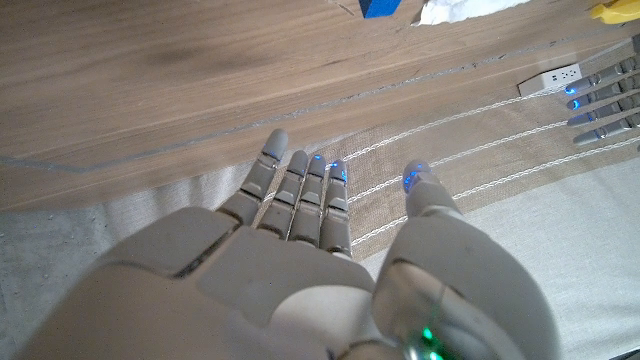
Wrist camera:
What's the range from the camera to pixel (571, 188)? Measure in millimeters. About 653 mm from the camera.
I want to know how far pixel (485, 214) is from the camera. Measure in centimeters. It's roughly 64.1 cm from the lens.
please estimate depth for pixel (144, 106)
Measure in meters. 0.231 m.
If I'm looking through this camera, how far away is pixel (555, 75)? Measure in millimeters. Its depth is about 596 mm.
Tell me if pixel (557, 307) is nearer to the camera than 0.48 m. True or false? false
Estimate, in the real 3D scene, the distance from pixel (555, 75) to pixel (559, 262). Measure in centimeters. Around 47.9 cm, point to point.
